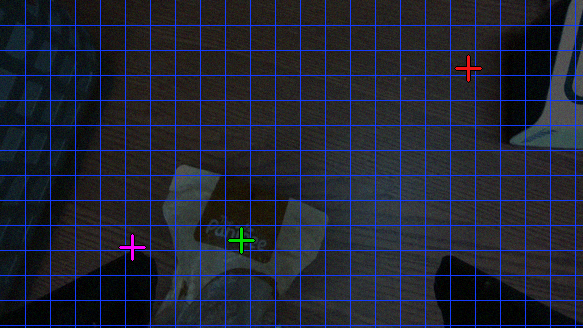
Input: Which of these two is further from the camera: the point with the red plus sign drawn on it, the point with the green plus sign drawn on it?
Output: the point with the red plus sign drawn on it
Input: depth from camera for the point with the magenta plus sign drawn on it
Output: 0.300 metres
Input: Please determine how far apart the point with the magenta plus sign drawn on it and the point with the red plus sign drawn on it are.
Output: 0.394 metres
